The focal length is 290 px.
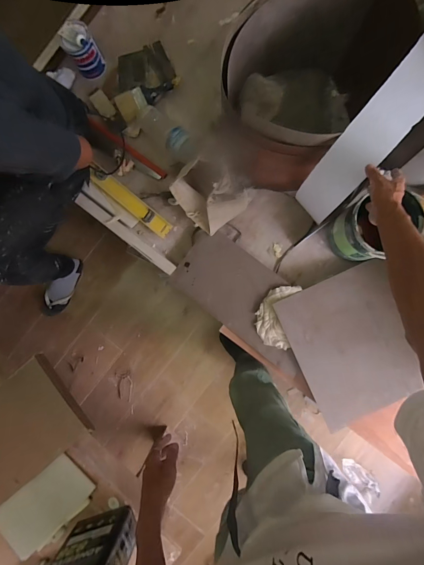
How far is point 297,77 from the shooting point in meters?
0.931

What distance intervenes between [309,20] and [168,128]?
1.659ft

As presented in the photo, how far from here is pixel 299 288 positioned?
88.3cm

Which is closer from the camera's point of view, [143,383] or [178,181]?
[178,181]

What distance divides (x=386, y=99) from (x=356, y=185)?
0.545 ft

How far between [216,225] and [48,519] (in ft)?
3.087

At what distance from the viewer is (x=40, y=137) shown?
2.003 feet

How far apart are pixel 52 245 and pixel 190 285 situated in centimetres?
75.4

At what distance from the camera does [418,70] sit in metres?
0.589

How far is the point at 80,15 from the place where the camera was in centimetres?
103.8

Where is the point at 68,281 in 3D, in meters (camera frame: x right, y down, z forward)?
(-0.660, -0.006, 1.355)

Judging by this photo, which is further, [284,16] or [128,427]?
[128,427]

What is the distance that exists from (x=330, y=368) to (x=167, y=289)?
2.532 feet

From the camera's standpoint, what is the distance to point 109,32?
1047mm

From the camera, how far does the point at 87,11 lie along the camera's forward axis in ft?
3.396

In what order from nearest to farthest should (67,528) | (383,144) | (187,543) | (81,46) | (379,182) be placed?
(379,182) → (383,144) → (67,528) → (81,46) → (187,543)

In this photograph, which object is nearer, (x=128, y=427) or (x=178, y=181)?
(x=178, y=181)

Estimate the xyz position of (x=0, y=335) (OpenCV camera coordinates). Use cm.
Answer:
(-99.0, 24.9, 137.4)

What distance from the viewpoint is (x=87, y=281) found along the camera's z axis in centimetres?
138.6

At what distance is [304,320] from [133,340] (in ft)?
2.757

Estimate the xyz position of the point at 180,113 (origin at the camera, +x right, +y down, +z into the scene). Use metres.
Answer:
(-0.106, -0.577, 1.003)

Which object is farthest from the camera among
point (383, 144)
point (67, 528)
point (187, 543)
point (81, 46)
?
point (187, 543)

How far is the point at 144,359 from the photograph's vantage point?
1.380 metres
